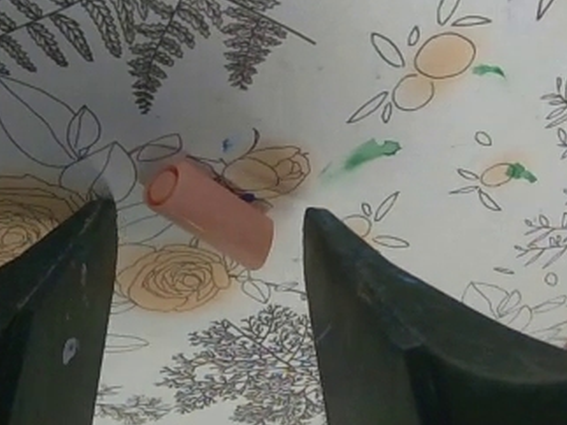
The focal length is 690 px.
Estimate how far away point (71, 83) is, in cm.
12.6
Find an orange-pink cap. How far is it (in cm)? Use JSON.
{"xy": [181, 192], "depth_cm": 14.2}
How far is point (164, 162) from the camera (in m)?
0.143
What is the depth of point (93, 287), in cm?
12.6
